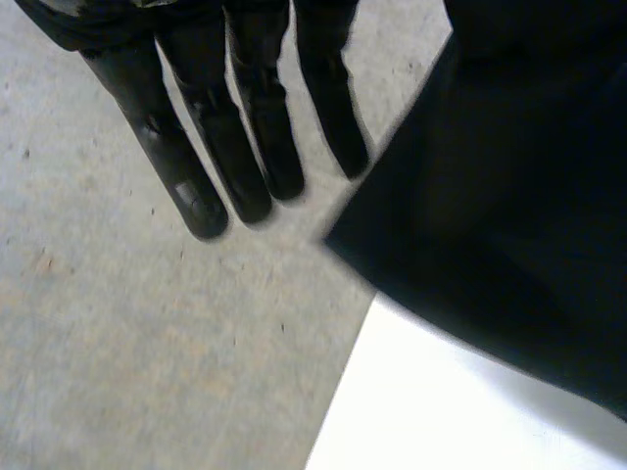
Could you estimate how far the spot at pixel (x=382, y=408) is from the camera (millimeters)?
353 millimeters
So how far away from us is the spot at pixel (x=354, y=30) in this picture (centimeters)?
56.0 centimeters
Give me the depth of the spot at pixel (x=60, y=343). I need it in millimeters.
475 millimeters
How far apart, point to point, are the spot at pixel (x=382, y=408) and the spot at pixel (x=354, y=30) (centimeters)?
50.6 centimeters
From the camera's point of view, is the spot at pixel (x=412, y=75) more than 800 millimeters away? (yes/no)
no
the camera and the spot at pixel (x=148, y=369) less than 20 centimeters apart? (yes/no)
no
